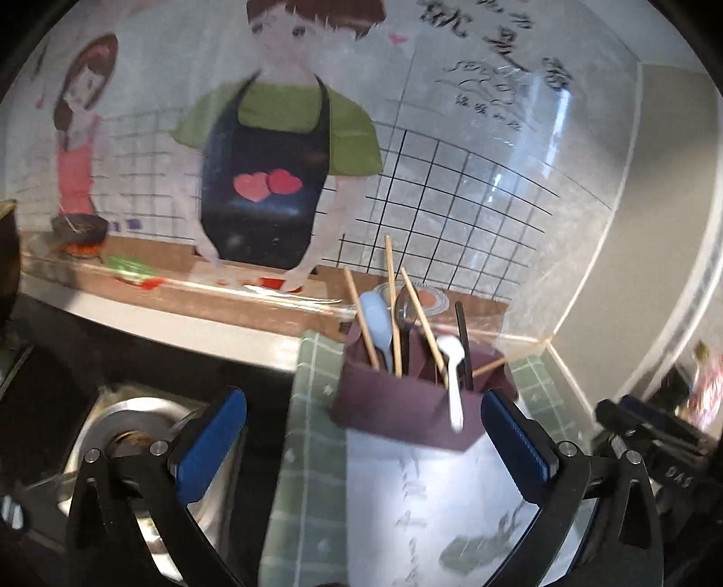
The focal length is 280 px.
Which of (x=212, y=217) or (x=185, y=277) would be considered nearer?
(x=212, y=217)

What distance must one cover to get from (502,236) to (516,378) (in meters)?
0.256

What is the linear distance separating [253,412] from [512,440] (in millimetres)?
279

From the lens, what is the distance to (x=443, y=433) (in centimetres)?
27.9

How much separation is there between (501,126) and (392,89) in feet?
0.463

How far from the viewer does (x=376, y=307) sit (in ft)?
0.978

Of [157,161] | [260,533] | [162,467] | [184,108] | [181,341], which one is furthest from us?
[181,341]

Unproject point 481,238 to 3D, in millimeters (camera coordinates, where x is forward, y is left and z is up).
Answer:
(347, -161, 91)

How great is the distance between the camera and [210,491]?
0.187m

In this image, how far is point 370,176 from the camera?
0.984ft

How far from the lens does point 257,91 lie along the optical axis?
9.09 inches

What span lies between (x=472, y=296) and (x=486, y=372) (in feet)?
0.427

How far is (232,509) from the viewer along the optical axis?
0.599 ft

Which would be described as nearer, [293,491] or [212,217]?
[293,491]

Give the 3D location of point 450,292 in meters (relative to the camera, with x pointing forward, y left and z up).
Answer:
(0.394, -0.128, 0.018)

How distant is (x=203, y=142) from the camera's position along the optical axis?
25.7cm

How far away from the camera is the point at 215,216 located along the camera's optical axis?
31.3 centimetres

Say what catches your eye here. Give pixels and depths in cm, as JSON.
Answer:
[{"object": "purple holder", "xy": [402, 398], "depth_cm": 25.7}]
